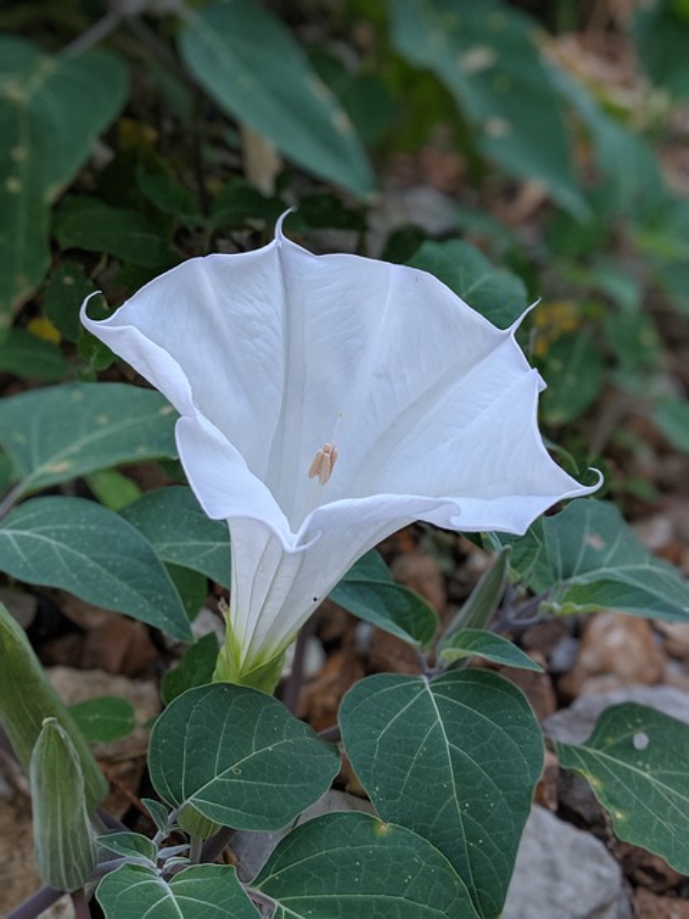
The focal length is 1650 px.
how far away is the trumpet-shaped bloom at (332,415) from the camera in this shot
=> Around 0.496m
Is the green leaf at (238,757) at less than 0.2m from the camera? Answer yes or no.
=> No
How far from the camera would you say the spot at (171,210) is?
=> Around 0.633m
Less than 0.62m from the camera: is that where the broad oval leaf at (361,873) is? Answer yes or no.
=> Yes
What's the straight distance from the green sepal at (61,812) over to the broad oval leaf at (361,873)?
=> Around 0.084m
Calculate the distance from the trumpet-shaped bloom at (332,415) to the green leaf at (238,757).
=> Around 0.105m
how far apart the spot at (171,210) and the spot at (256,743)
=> Around 0.247m
